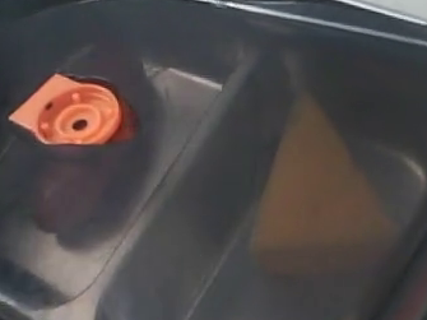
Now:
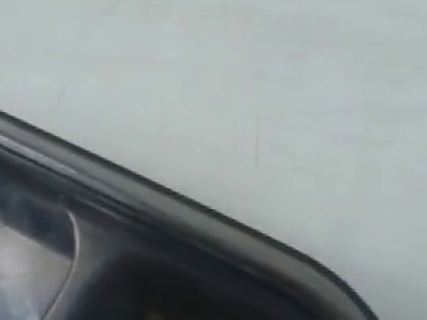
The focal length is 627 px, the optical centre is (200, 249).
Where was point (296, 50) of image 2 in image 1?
out of view
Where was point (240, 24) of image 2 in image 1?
out of view
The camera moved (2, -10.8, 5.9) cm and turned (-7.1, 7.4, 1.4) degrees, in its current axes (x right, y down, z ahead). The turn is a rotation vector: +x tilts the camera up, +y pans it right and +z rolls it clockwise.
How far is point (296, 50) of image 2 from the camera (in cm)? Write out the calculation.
Same point in image 1: out of view, so can't triangulate
Depth by eye ≈ 22.5 cm
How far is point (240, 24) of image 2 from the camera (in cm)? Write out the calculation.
Same point in image 1: out of view, so can't triangulate
Depth by eye ≈ 23.1 cm
